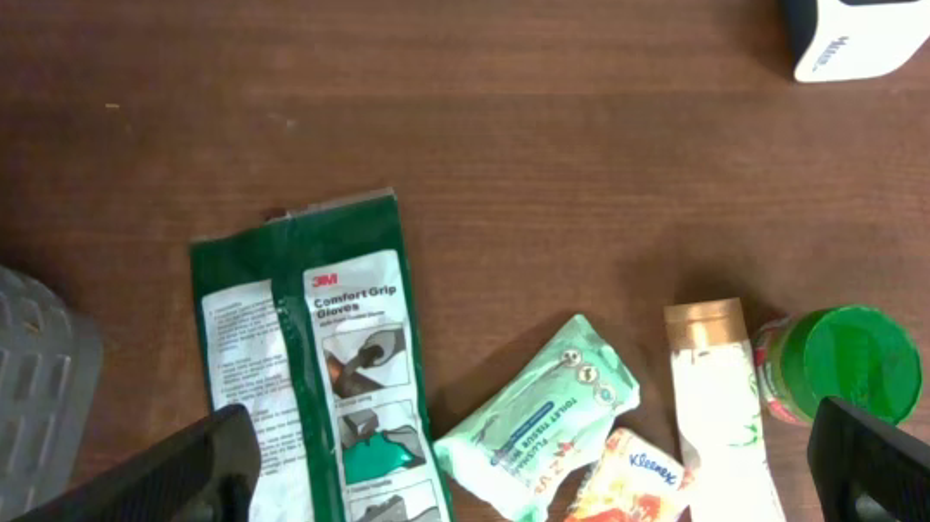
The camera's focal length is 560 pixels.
- Suppose the image is mirrored across its vertical midline. Is the grey perforated basket at (42, 344) then left or right of centre?
[A] left [B] right
- [B]
- Suppose a robot drags the orange packet at (633, 495) a little to the left. Relative to the image, is that away from the centre or toward the centre?
[A] away from the centre [B] toward the centre
- [B]
- If the robot shifts sideways to the camera's right, does it go toward or away from the grey perforated basket at (42, 344)?
[A] away from [B] toward
- [A]
